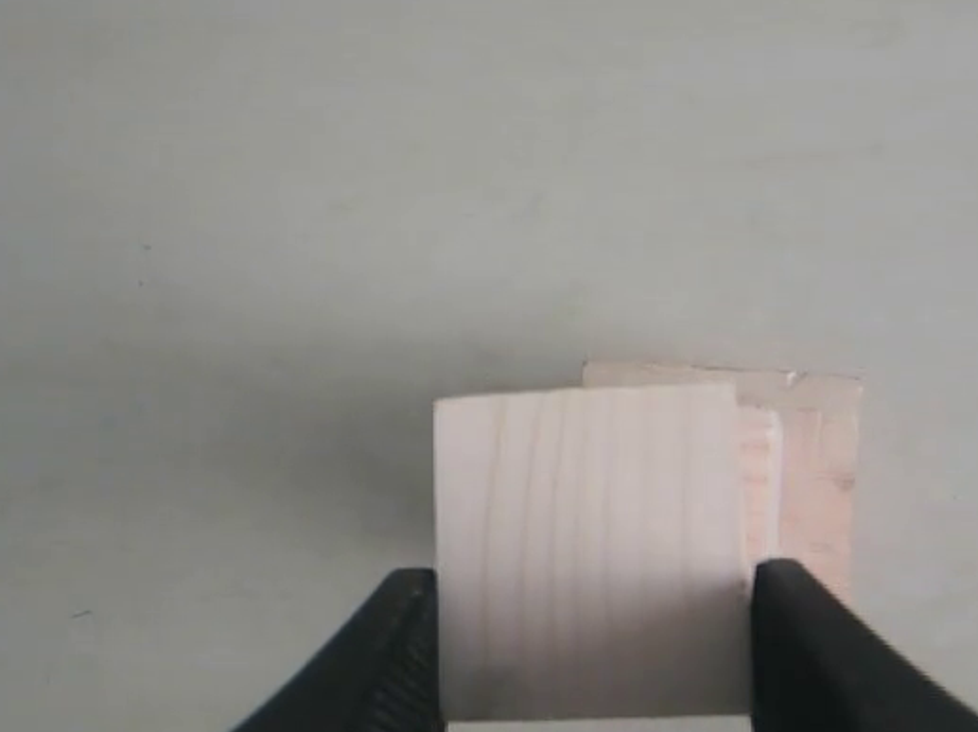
to get to the smallest cube at x=583, y=507, which way does the gripper go and how far on each axis
Answer in a sentence. -> Reaching the smallest cube at x=583, y=507 means the fingers travel 0.0 inches left, 0.7 inches up and 0.0 inches forward.
